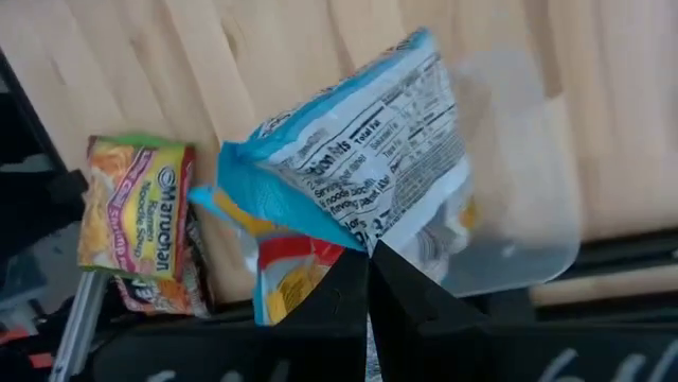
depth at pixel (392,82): 0.118 m
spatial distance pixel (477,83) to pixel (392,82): 0.171 m
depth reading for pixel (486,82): 0.256 m
